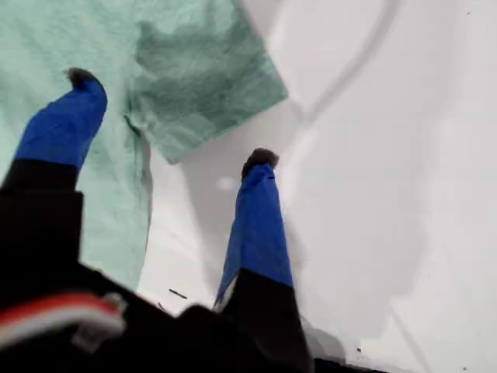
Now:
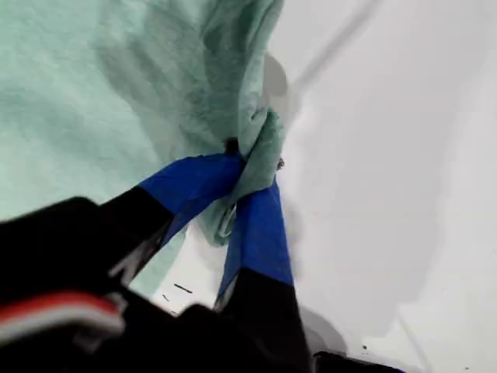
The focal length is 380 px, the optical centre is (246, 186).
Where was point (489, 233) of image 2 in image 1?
[476, 225]
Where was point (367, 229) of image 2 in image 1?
[357, 225]
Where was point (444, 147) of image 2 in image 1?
[424, 138]
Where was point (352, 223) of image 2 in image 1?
[341, 219]
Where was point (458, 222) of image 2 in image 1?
[445, 215]
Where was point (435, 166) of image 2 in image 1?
[417, 158]
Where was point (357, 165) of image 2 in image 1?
[343, 159]
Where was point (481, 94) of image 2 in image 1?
[454, 84]
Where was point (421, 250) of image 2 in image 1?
[411, 246]
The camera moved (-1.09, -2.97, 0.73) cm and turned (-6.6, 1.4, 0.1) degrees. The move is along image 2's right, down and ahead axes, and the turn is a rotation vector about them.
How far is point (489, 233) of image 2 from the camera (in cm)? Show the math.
Same point in image 1: (476, 225)
Lens distortion: small
With the camera's turn undone = (476, 225) rotated by (6.6, -1.4, -0.1) degrees = (462, 180)
Parallax in y = 180 - 233 = -53 px
Pixels from centre = 180 - 186 = -6 px
Depth = (focal length * move down - pixels from centre * move ahead) / parallax = (380 * (-2.97) - (-6) * 0.73) / (-53) = (-1128.6 - (-4.38)) / (-53) = -1124.22 / (-53) = 21.2 cm
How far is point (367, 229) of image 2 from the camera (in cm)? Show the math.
Same point in image 1: (357, 225)
Lens distortion: small
With the camera's turn undone = (357, 225) rotated by (6.6, -1.4, -0.1) degrees = (346, 181)
Parallax in y = 181 - 229 = -48 px
Pixels from centre = 181 - 186 = -5 px
Depth = (focal length * move down - pixels from centre * move ahead) / parallax = (380 * (-2.97) - (-5) * 0.73) / (-48) = (-1128.6 - (-3.65)) / (-48) = -1124.95 / (-48) = 23.4 cm
